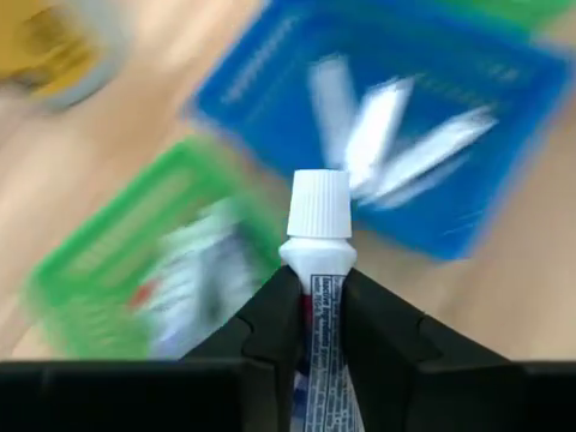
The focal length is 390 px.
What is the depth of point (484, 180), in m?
0.195
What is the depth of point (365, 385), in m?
0.081
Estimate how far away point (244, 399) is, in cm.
3.8
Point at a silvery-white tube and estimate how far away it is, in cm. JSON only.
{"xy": [317, 252], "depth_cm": 9.8}
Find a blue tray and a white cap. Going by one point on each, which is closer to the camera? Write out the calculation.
Blue tray: pixel (479, 67), depth: about 20.0 cm
White cap: pixel (319, 211), depth: about 10.4 cm
Compare the depths: 10.4 < 20.0
Closer to the camera: white cap
